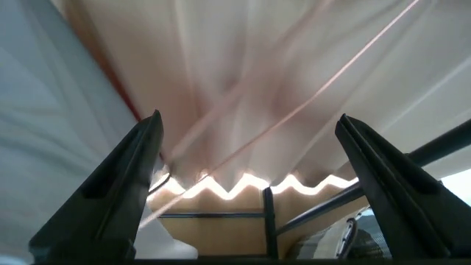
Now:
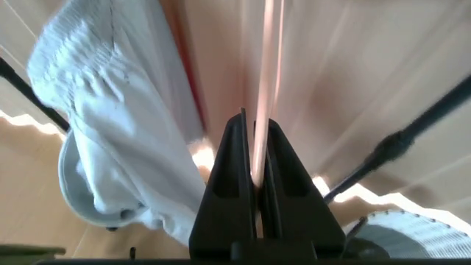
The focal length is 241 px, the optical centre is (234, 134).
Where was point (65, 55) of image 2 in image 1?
out of view
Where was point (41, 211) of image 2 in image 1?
out of view
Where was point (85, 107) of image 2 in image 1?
out of view
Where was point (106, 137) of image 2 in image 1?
out of view
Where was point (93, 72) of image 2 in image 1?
out of view
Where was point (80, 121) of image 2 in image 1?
out of view
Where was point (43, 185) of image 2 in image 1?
out of view
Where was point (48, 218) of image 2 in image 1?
out of view
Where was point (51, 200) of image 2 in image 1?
out of view
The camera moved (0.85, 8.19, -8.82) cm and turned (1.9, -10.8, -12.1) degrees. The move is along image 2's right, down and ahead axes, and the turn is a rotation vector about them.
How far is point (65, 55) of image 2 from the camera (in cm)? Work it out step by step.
Match in image 1: out of view, so can't triangulate
Depth: about 26.3 cm
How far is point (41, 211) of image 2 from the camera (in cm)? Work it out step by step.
Match in image 1: out of view, so can't triangulate
Depth: about 95.5 cm
